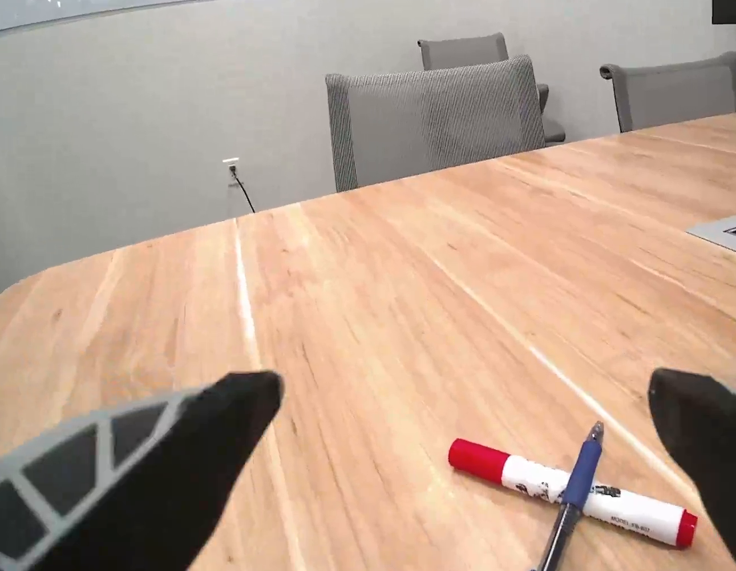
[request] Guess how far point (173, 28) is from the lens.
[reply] Around 228.5 cm.
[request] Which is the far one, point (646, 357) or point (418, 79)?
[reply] Point (418, 79).
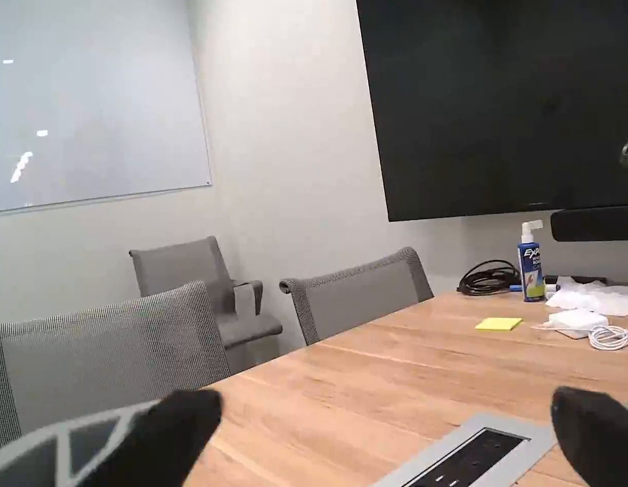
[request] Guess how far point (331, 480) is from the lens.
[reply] Around 52.6 cm.
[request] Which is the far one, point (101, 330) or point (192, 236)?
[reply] Point (192, 236).
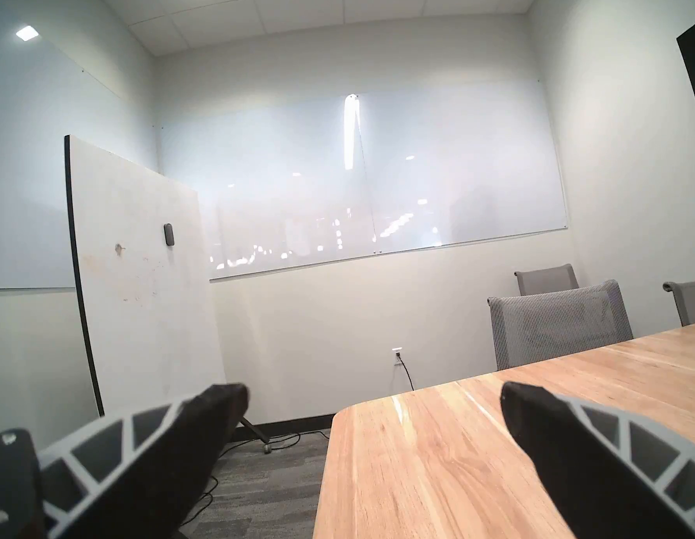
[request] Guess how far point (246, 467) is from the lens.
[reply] Around 227.8 cm.
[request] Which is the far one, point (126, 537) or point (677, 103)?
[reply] Point (677, 103).
